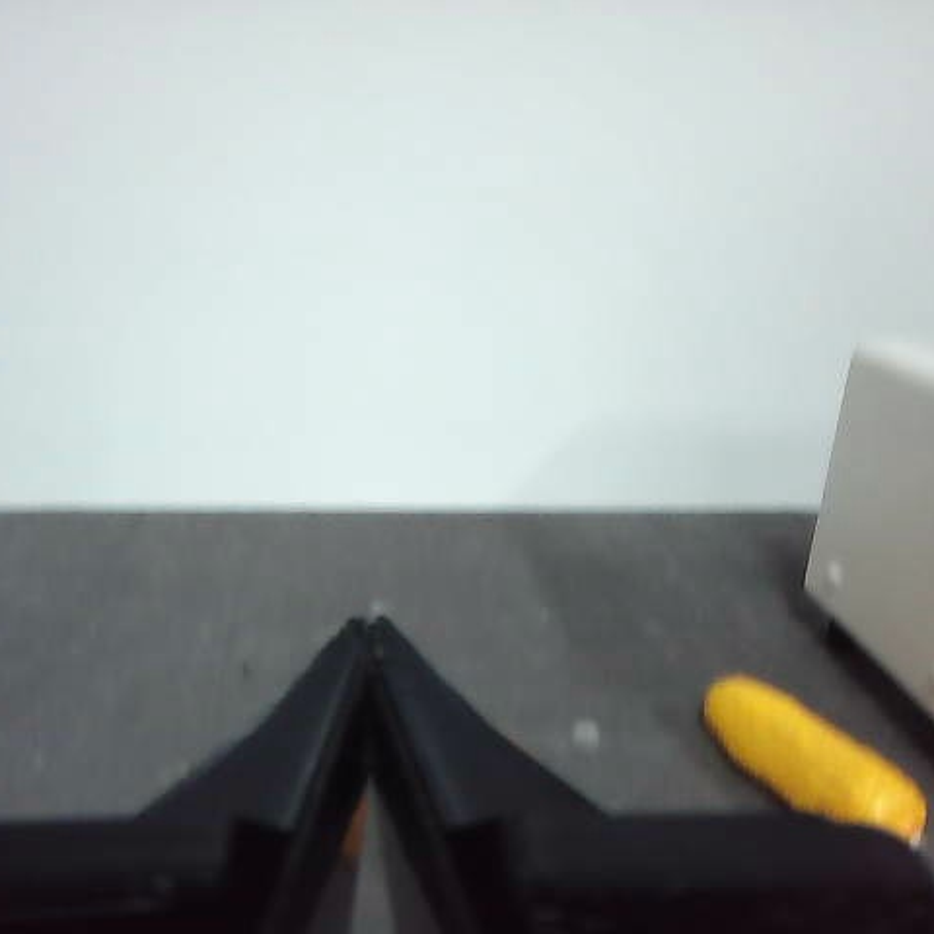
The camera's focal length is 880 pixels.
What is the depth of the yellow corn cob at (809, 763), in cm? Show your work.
True span ≈ 12.4 cm
Edge pixels: (707, 695), (920, 836)
Span in pixels = √((920 − 707)² + (836 − 695)²) = 255 px
Depth = focal length × true span ÷ span in pixels = 880 × 12.4 ÷ 255 = 42.8 cm
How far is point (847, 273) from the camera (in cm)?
77.9
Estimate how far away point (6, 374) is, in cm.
76.6
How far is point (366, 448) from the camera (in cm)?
81.3
